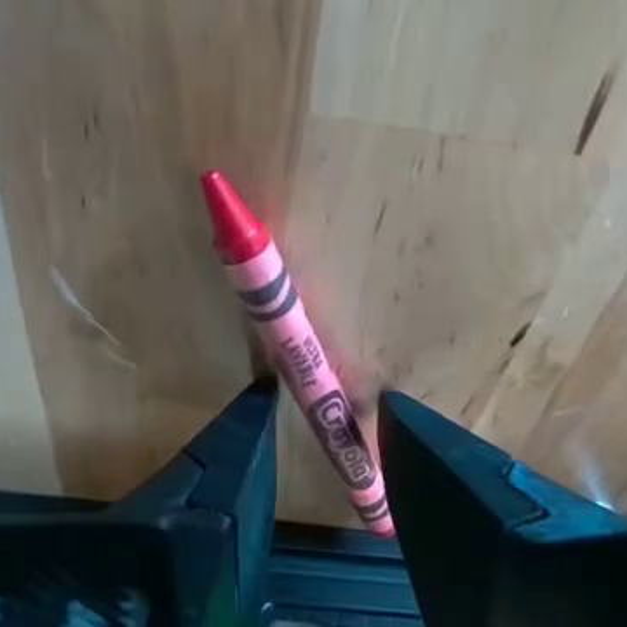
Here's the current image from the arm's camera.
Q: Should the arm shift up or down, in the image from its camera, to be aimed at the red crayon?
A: up
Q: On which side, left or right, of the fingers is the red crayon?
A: left
